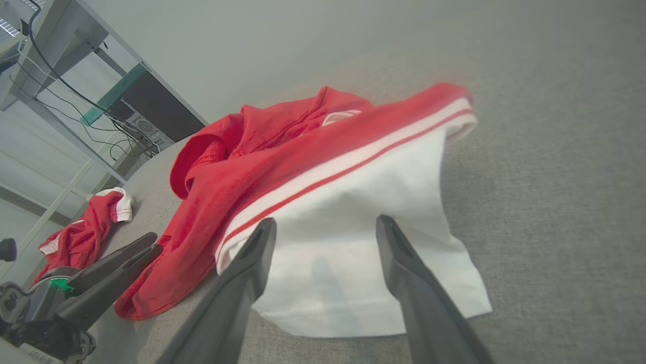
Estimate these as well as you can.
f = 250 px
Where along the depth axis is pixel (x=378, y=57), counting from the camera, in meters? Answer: 0.323 meters.
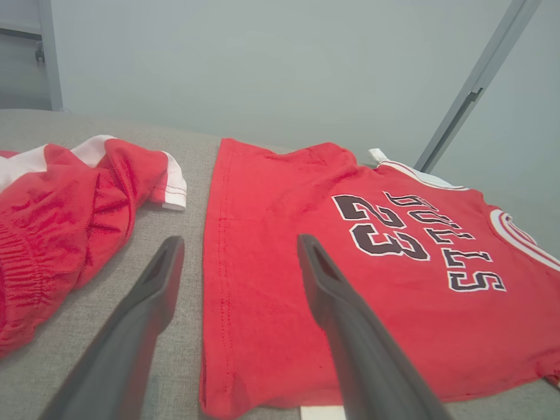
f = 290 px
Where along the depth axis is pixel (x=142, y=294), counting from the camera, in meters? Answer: 0.072 meters.
